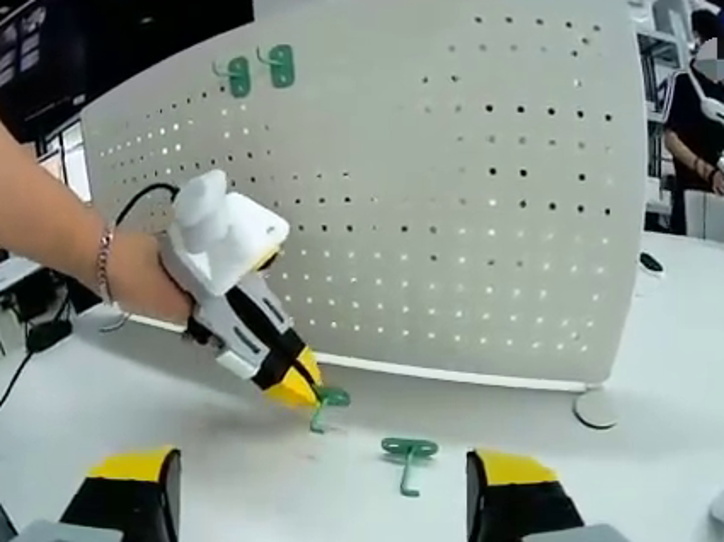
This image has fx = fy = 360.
camera depth of the spot at (390, 113) = 11 in
the spot at (506, 493) to the spot at (89, 263) straight line = 11 in
spatial distance the spot at (390, 113) to the spot at (338, 425) = 11 in
the spot at (77, 33) z distance from camera = 17 in
closest between the spot at (198, 351) and the spot at (89, 263) = the spot at (89, 263)
how much farther the spot at (34, 363) is than the spot at (506, 493) = 12 in
range to the spot at (338, 425) = 12 in
